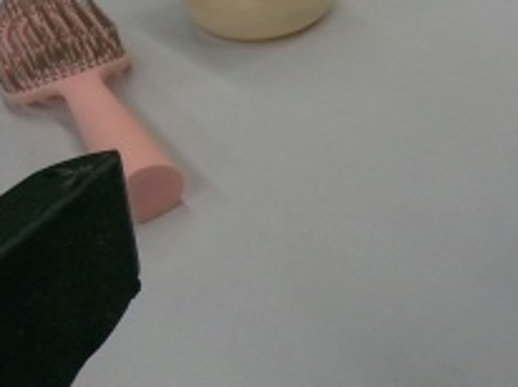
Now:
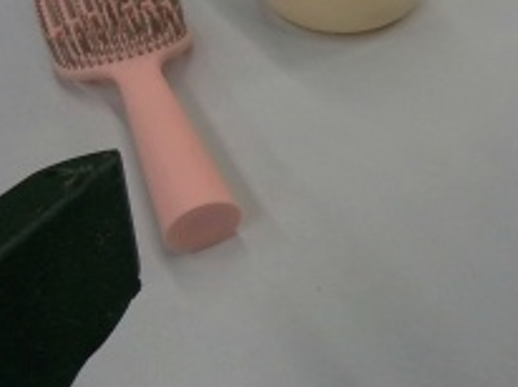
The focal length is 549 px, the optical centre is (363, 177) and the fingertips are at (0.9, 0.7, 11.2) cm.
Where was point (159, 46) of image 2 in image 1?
[100, 63]
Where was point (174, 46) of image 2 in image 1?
[114, 63]
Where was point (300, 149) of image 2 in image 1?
[236, 132]
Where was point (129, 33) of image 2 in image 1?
[72, 59]
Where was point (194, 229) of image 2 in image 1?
[141, 196]
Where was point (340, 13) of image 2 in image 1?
[260, 20]
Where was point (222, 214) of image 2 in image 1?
[166, 183]
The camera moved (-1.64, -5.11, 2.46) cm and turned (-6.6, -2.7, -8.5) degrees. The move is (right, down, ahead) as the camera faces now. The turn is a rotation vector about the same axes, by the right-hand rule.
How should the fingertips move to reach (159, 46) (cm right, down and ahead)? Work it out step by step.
Same point in image 1: (100, 63)
Lens distortion: small
Corrected for the turn = (100, 63) rotated by (6.6, 2.7, 8.5) degrees = (147, -38)
Shift in y = -38 - 46 = -84 px
Pixels from centre = -38 - 177 = -215 px
Depth = (focal length * move down - pixels from centre * move ahead) / shift = (549 * (-5.11) - (-215) * 2.46) / (-84) = (-2805.39 - (-528.9)) / (-84) = -2276.49 / (-84) = 27.1 cm
Right of the camera = (x - centre x) * depth / focal length = (159 - 363) * 27.1 / 549 = -10.1 cm
Down from the camera = (y - centre y) * depth / focal length = (46 - 177) * 27.1 / 549 = -6.5 cm
From the fingertips = (right, down, depth) - fingertips = (-10.1, -6.5, 27.1) - (0.9, 0.7, 11.2) = (-11.0, -7.2, 15.9) cm
Is that point where the fingertips would close? no
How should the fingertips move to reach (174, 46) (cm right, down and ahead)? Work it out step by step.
Same point in image 1: (114, 63)
Lens distortion: small
Corrected for the turn = (114, 63) rotated by (6.6, 2.7, 8.5) degrees = (161, -36)
Shift in y = -36 - 46 = -82 px
Pixels from centre = -36 - 177 = -213 px
Depth = (focal length * move down - pixels from centre * move ahead) / shift = (549 * (-5.11) - (-213) * 2.46) / (-82) = (-2805.39 - (-523.98)) / (-82) = -2281.41 / (-82) = 27.8 cm
Right of the camera = (x - centre x) * depth / focal length = (174 - 363) * 27.8 / 549 = -9.6 cm
Down from the camera = (y - centre y) * depth / focal length = (46 - 177) * 27.8 / 549 = -6.6 cm
From the fingertips = (right, down, depth) - fingertips = (-9.6, -6.6, 27.8) - (0.9, 0.7, 11.2) = (-10.5, -7.3, 16.6) cm
Is that point where the fingertips would close? no
